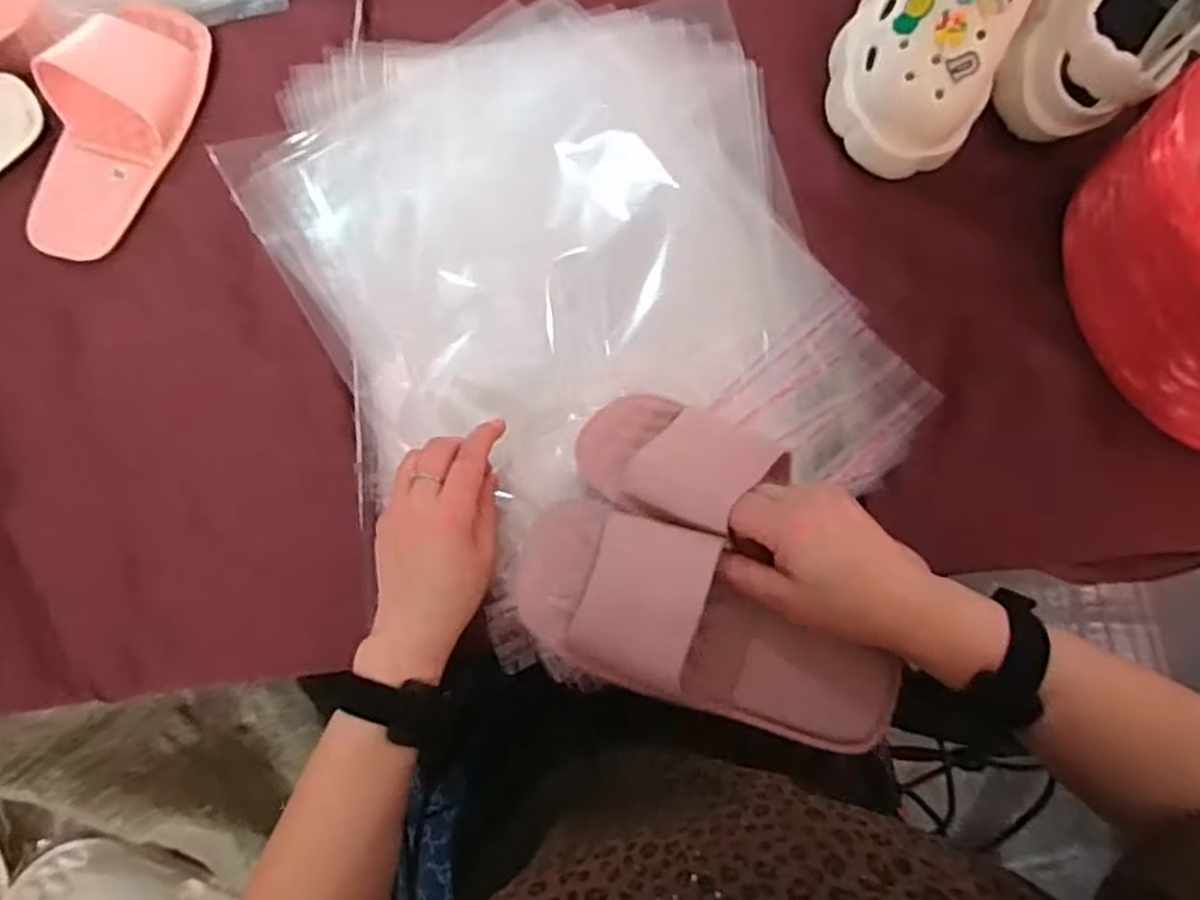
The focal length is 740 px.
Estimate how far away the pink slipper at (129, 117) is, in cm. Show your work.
Edge pixels: (101, 12), (101, 259)
Physical size across the view ≈ 19.6 cm
Apparent size = 259 - 12 = 247 px
Distance from the camera = focal length * physical size / apparent size = 740 * 19.6 / 247 = 58.7 cm
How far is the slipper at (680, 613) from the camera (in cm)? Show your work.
Edge pixels: (516, 565), (898, 681)
Physical size across the view ≈ 23.7 cm
Apparent size = sqrt((898 - 516)^2 + (681 - 565)^2) = 399 px
Distance from the camera = focal length * physical size / apparent size = 740 * 23.7 / 399 = 44.0 cm
